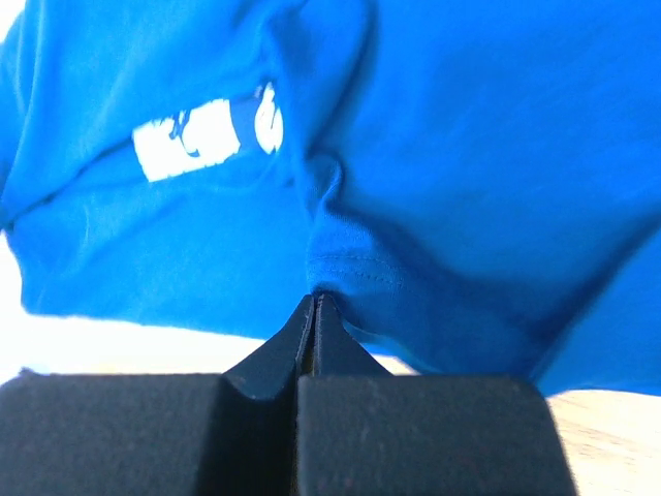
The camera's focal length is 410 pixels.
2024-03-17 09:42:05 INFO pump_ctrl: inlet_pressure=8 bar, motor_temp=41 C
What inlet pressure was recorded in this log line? 8 bar
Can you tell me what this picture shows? A dark gripper is at a fold of bright blue cloth with a stitched edge, with a white patch bearing dark marks further back and a pale surface below.
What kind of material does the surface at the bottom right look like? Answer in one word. Wood
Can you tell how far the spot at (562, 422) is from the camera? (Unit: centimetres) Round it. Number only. 15
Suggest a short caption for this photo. Gripper holding blue fabric
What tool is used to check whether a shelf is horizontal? A spirit level
